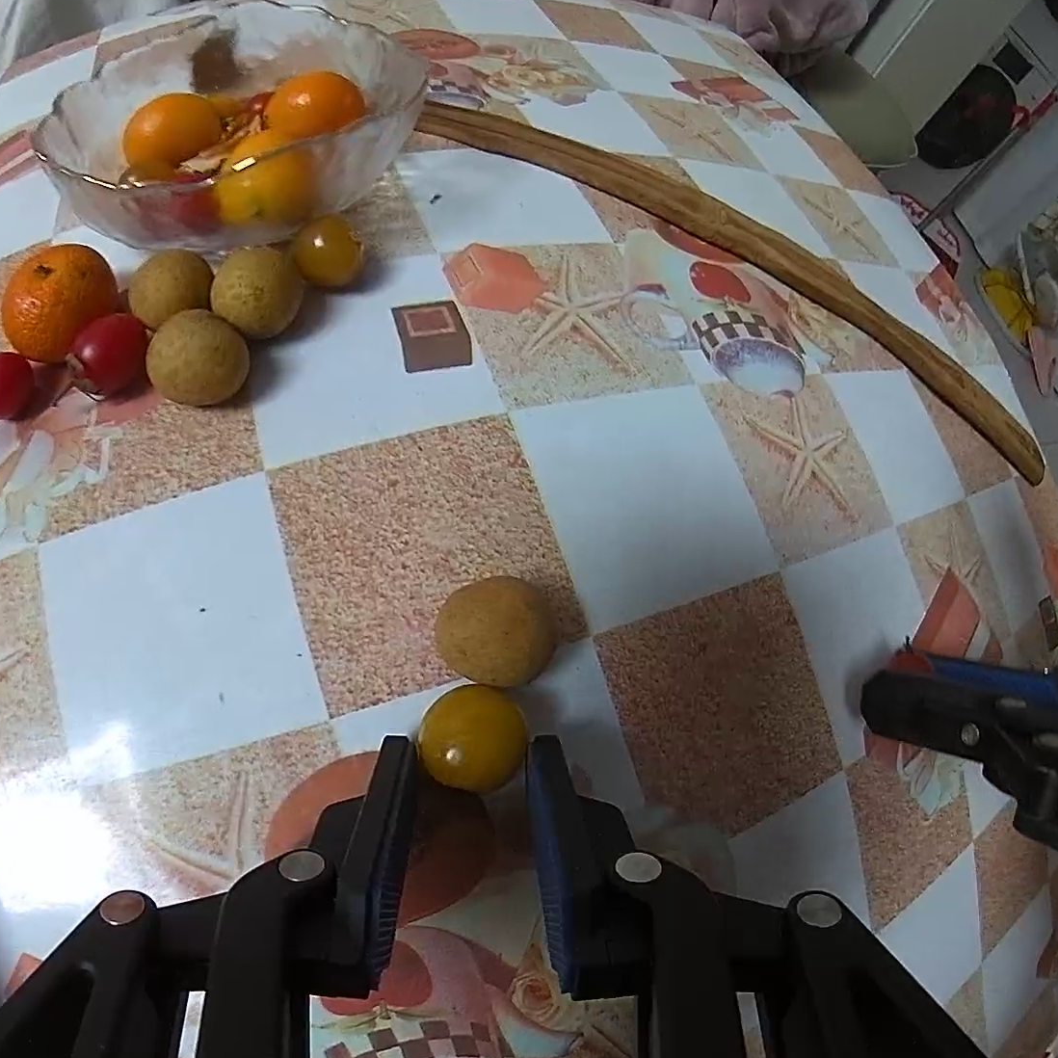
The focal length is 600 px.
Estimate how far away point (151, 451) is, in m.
0.137
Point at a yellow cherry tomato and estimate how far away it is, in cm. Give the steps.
Location: (473, 735)
Endpoints: (460, 788), (485, 686)
Size in the image = √((485 − 460)² + (788 − 686)²) = 105 px
Actual size ≈ 2.2 cm
Distance = focal length × actual size ÷ size in the image = 600 × 2.2 ÷ 105 = 12.6 cm
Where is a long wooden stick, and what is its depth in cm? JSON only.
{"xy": [634, 183], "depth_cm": 18.2}
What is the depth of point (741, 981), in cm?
6.4
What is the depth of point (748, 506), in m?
0.163
